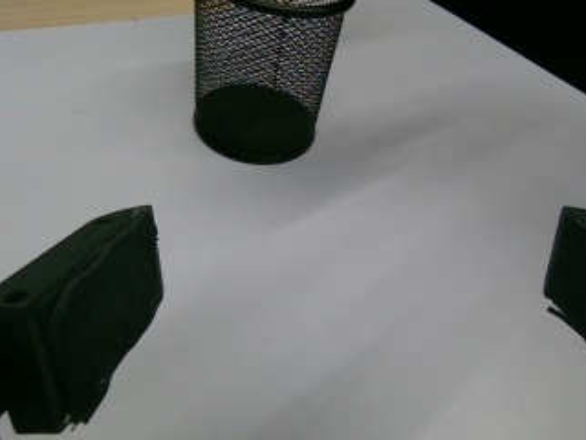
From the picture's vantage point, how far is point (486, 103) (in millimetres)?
366

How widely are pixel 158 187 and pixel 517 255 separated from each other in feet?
0.723

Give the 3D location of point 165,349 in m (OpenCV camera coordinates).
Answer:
(-0.053, 0.054, 0.171)

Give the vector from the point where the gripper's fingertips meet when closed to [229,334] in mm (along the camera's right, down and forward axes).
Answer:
(-47, 49, 69)

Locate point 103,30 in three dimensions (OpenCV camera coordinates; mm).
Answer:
(-149, -151, 328)

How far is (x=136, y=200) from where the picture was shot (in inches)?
8.66

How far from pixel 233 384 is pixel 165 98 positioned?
0.203 m

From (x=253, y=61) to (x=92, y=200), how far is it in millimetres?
110

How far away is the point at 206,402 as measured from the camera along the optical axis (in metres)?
0.159

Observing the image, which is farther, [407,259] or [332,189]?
[332,189]

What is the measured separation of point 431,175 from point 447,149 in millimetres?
41

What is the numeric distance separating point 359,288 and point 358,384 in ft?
0.162

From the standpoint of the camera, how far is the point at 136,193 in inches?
8.79

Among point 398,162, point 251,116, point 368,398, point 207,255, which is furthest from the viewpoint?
point 398,162

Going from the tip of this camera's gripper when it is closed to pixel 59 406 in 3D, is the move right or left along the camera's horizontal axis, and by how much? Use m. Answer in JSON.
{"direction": "left", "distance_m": 0.054}

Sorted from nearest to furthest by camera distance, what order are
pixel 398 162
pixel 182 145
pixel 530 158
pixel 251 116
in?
1. pixel 251 116
2. pixel 182 145
3. pixel 398 162
4. pixel 530 158

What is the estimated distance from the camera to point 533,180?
296 millimetres

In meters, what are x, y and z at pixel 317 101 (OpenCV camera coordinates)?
(0.016, -0.073, 0.245)

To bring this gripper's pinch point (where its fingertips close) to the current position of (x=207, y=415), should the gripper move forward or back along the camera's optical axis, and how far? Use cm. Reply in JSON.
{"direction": "forward", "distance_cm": 4.6}

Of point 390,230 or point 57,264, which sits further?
point 390,230

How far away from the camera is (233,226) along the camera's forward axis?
21.9 cm

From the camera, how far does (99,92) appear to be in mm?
275

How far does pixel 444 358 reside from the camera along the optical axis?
0.186 m

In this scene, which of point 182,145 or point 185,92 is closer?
point 182,145

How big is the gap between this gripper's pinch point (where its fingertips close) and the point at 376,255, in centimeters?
11.6

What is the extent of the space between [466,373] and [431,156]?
0.540 ft

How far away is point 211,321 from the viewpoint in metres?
0.182
